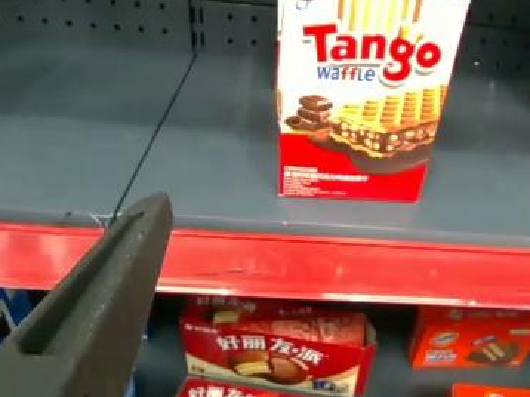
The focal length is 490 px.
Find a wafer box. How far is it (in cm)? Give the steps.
Location: (373, 31)
Edge pixels: (277, 79), (448, 91)
Size in pixels = sqrt((448 - 277)^2 + (91 - 79)^2) = 171 px
True size ≈ 9.8 cm
Depth = focal length * true size / size in pixels = 490 * 9.8 / 171 = 28.1 cm
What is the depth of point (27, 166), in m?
0.328
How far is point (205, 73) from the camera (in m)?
0.464
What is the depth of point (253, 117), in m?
0.405
